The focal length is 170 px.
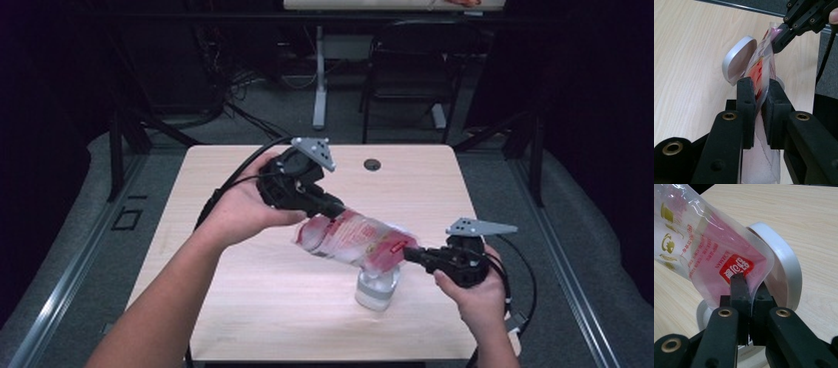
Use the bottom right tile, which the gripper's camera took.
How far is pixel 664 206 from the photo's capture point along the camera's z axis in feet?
0.334

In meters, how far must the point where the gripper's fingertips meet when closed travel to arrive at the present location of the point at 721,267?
0.022

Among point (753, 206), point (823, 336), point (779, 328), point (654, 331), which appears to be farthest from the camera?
point (753, 206)

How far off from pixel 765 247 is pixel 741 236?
0.015 meters

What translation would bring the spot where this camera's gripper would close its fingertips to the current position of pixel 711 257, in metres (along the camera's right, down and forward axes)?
(-0.023, -0.020, 0.003)

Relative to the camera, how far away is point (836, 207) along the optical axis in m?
0.418

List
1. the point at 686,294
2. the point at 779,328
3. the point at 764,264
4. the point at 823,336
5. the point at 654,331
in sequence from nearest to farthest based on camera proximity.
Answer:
the point at 779,328 → the point at 764,264 → the point at 823,336 → the point at 654,331 → the point at 686,294

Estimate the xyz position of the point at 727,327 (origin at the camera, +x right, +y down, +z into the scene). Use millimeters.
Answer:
(-7, 19, 61)

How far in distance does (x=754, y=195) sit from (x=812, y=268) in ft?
1.127

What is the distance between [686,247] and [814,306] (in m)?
0.229

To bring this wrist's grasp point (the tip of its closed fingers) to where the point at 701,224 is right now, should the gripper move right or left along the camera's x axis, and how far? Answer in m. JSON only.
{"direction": "left", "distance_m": 0.026}

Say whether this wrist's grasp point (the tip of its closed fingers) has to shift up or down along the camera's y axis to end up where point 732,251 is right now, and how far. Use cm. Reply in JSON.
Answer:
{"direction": "up", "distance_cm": 2.2}

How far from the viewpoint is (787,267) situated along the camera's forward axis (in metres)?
0.116

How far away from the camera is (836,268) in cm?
31.1

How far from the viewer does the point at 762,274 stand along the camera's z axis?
96 mm

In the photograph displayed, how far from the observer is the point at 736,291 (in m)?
0.086

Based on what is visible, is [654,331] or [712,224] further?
[654,331]

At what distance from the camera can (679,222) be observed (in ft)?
0.349

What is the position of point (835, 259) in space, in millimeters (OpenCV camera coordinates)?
(164, -31, 324)

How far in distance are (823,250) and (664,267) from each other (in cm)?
37.2

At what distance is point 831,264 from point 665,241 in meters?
0.292

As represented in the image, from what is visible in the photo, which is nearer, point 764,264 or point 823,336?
point 764,264

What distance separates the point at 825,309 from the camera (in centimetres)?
26.9

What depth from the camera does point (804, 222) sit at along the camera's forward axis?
407 mm

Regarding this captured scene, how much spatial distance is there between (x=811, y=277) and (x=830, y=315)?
0.075 metres

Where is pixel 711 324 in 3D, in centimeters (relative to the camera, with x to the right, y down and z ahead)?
(-1.3, 1.9, 6.3)
